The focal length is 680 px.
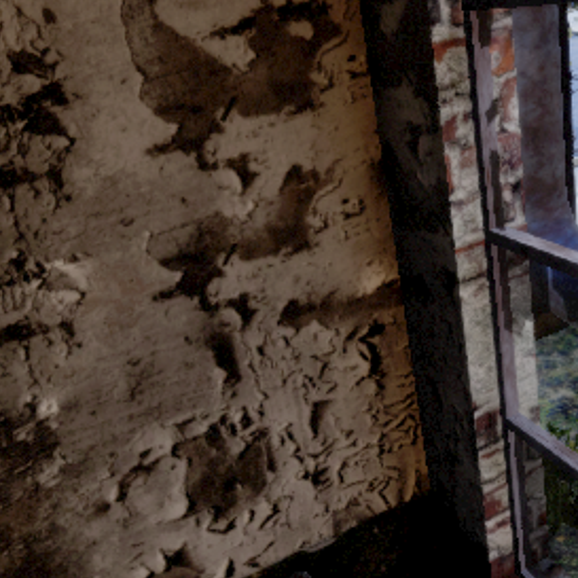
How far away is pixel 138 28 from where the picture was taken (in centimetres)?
214

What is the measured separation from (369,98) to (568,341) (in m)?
4.84

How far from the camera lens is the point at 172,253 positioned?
2421 mm

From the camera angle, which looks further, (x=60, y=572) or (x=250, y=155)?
(x=60, y=572)

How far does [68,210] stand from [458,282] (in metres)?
1.36

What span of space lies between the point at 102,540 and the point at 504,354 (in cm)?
171

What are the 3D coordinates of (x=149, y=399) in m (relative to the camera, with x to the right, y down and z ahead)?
(-0.53, 0.41, 2.57)

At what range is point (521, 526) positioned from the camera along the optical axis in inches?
113

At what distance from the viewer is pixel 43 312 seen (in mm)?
2318

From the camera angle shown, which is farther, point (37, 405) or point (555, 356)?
point (555, 356)

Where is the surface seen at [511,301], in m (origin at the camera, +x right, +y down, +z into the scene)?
(0.82, 0.04, 2.51)

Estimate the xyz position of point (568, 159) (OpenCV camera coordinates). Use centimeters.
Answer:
(265, -124, 644)

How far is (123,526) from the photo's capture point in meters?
2.71

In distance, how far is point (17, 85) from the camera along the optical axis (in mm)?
2060

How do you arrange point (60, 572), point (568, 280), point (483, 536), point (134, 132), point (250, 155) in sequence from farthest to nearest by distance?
point (568, 280) → point (483, 536) → point (60, 572) → point (250, 155) → point (134, 132)

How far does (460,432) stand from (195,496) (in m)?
1.10

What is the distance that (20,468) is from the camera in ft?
8.10

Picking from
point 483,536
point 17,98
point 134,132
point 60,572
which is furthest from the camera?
point 483,536

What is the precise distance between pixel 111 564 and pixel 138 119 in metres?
1.75

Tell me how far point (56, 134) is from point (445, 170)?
1.27 m

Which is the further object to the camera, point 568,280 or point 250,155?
point 568,280

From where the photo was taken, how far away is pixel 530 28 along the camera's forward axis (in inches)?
187

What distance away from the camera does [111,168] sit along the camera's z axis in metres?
2.25
